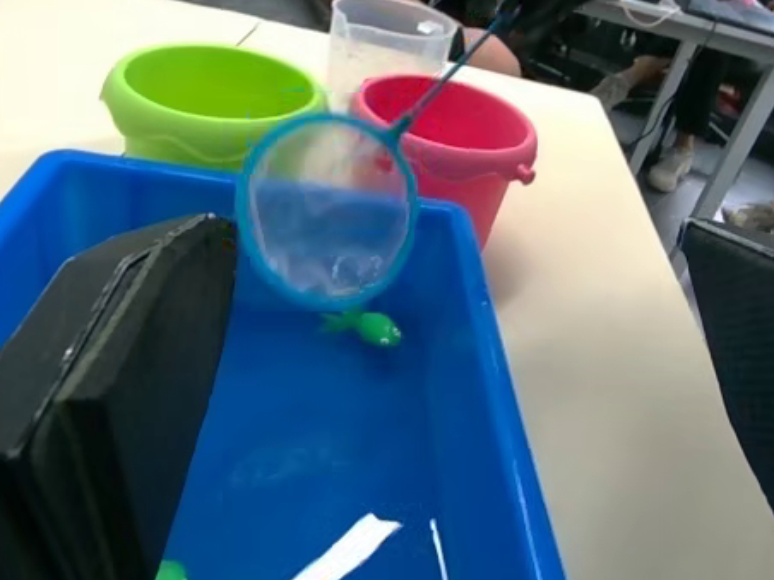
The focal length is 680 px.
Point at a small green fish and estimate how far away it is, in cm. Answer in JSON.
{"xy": [375, 329], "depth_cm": 31.2}
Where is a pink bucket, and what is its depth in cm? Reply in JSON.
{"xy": [473, 158], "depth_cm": 32.0}
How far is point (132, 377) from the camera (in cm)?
6.2
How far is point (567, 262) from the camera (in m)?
0.458
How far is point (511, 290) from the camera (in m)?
0.416
